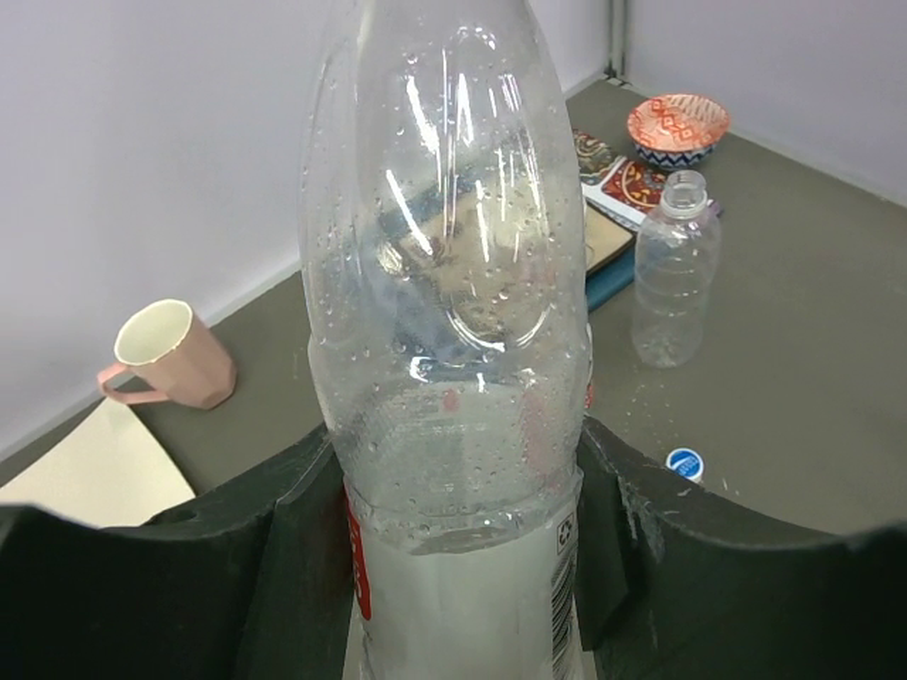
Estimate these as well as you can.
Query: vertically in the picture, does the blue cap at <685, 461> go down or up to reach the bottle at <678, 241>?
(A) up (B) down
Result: (A) up
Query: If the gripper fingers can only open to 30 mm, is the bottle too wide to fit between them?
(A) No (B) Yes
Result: (B) Yes
